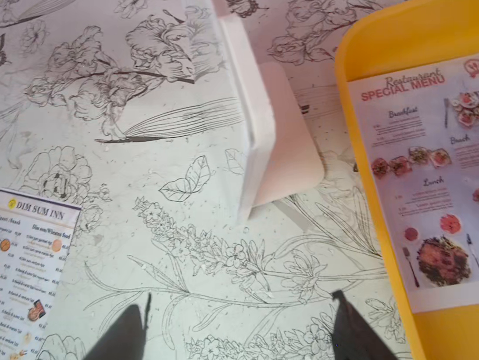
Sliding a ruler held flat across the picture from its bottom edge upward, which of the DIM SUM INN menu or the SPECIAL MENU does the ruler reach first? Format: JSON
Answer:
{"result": "the DIM SUM INN menu"}
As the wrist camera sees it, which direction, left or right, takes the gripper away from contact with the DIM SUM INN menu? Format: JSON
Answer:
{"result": "right"}
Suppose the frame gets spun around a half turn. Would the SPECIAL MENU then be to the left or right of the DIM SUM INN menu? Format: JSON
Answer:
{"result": "left"}
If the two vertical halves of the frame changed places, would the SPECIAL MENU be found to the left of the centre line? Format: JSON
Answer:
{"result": "yes"}
